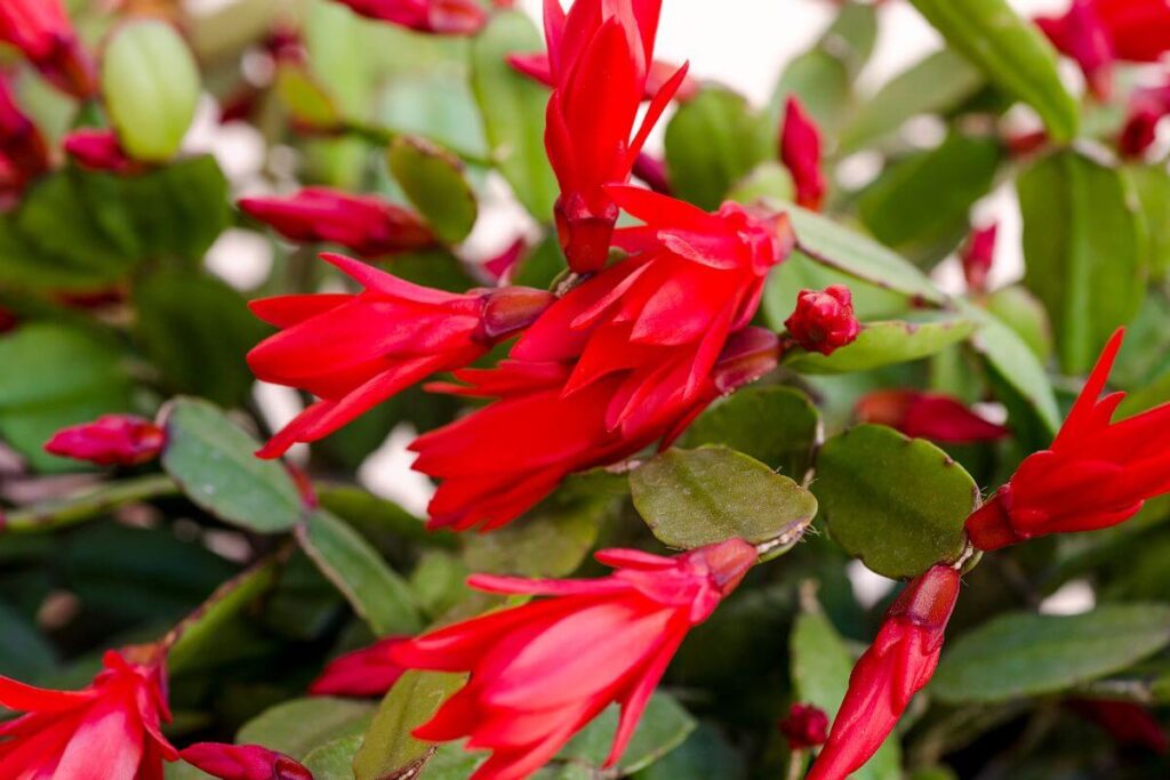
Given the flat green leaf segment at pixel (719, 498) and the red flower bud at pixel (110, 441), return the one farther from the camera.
Out of the flat green leaf segment at pixel (719, 498) and the red flower bud at pixel (110, 441), the one further from the camera is the red flower bud.

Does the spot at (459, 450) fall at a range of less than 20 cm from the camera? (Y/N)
N

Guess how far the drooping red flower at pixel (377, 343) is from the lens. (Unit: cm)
The camera sees the drooping red flower at pixel (377, 343) at a depth of 30.2 cm.

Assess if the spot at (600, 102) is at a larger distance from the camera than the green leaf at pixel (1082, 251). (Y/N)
N

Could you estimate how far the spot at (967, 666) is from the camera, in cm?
The spot at (967, 666) sits 37.6 cm from the camera.

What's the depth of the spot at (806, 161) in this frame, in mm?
The camera is separated from the spot at (806, 161) by 388 mm.

